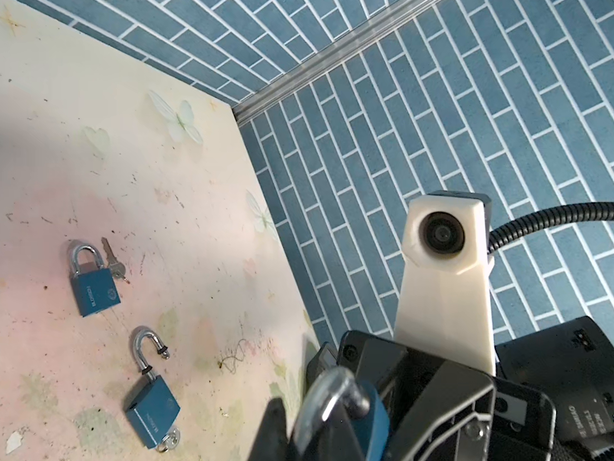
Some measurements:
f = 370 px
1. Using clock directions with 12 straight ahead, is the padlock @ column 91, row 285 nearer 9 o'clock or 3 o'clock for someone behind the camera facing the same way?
9 o'clock
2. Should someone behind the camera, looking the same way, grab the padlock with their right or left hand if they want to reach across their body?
right
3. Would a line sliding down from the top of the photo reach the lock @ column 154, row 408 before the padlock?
no
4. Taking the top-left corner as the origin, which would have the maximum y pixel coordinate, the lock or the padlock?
the lock
